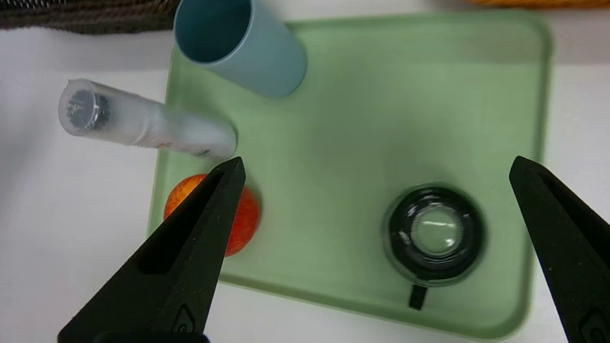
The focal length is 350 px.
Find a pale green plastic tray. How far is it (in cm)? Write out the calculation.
Position in the image: (413, 110)
Edge pixels: (338, 307), (363, 18)
Span in the image = sqrt((363 - 338)**2 + (307 - 18)**2) = 290 px
True span ~ 27.5 cm
Depth = focal length * true span / span in the image = 350 * 27.5 / 290 = 33.2 cm
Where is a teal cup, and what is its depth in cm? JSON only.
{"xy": [227, 27], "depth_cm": 30.1}
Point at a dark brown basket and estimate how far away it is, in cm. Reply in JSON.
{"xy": [94, 11], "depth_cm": 33.2}
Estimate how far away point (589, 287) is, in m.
0.081
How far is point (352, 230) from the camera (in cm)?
32.3
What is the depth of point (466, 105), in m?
0.305
